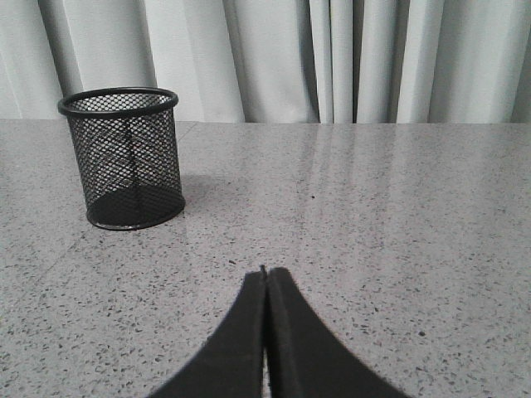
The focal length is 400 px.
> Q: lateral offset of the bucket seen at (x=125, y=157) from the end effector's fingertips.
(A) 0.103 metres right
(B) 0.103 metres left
B
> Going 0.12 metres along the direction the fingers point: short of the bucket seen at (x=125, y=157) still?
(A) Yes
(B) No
A
